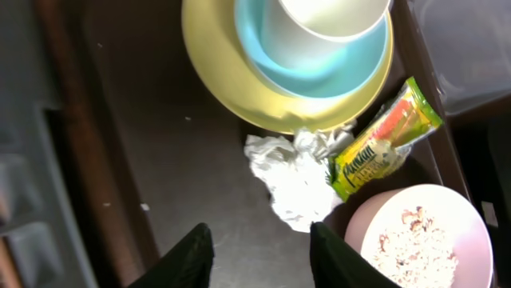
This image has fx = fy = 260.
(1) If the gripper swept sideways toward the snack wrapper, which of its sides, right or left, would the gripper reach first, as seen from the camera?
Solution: left
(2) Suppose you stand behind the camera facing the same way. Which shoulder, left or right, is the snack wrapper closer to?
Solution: right
